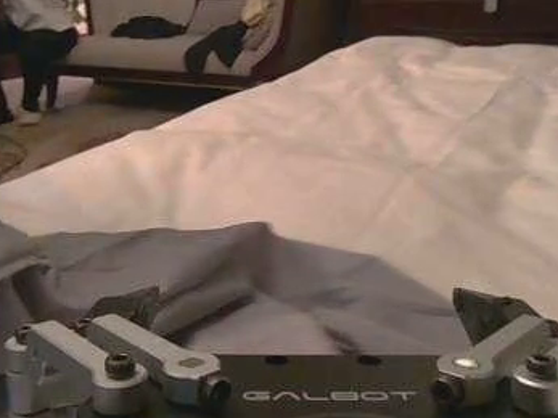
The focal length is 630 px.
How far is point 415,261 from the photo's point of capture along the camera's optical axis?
477 millimetres

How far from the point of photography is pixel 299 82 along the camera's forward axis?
1153 millimetres

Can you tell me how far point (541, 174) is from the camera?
0.633 metres

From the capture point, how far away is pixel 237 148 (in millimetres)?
718

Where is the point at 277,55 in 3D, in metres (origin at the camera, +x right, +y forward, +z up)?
(-0.008, 3.037, 0.755)

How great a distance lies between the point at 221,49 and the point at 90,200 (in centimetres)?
269.7

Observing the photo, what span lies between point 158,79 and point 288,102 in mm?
2560

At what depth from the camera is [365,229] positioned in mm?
517

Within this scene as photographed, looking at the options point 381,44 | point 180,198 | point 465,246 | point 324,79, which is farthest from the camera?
point 381,44

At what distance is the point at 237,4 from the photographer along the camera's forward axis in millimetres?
3703

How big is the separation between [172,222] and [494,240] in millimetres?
278

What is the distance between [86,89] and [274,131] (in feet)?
12.317

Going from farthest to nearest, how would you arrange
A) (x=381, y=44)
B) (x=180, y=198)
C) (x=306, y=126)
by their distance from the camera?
1. (x=381, y=44)
2. (x=306, y=126)
3. (x=180, y=198)

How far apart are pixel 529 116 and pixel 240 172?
0.455 meters

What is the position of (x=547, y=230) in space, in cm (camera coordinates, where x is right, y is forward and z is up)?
(22.1, 52.0, -1.7)

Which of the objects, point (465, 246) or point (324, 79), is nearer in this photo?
point (465, 246)

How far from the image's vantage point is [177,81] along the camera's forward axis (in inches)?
130.95

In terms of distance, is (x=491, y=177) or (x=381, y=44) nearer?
(x=491, y=177)

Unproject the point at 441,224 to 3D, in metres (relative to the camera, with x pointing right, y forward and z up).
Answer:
(0.133, 0.520, -0.012)

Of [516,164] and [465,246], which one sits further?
[516,164]

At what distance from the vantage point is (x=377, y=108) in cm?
92.3

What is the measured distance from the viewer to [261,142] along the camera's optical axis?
0.739m

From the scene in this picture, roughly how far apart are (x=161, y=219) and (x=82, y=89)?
3.962m
